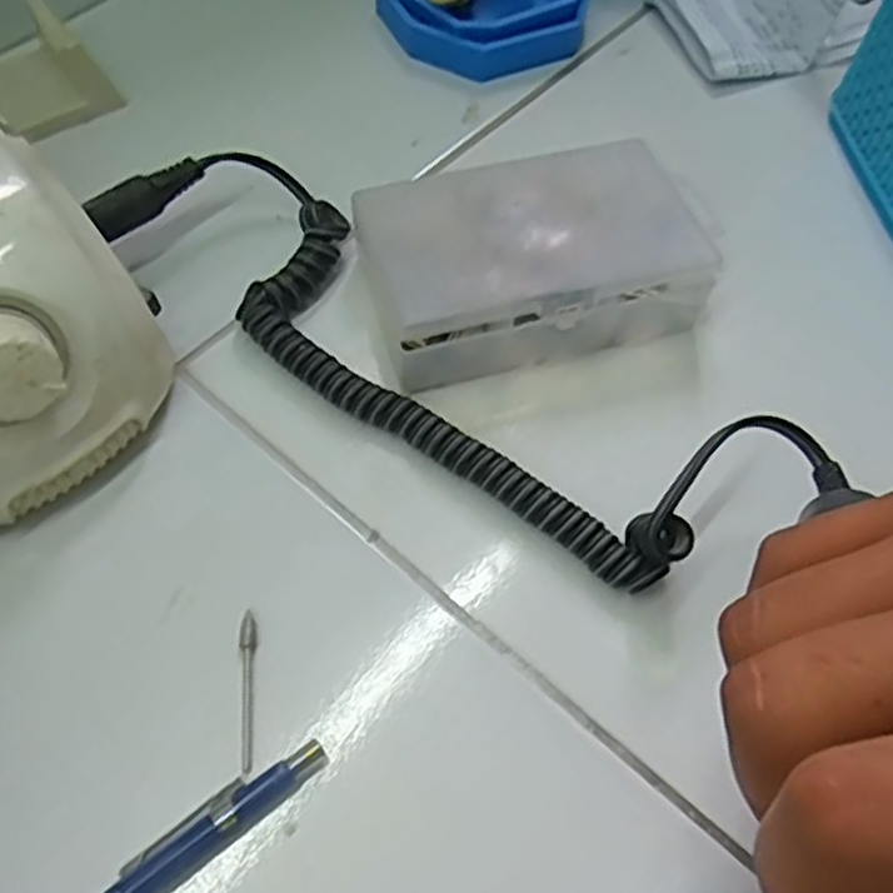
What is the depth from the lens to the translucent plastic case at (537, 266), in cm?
30.4
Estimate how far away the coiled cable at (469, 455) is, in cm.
28.5
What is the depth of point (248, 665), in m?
0.241
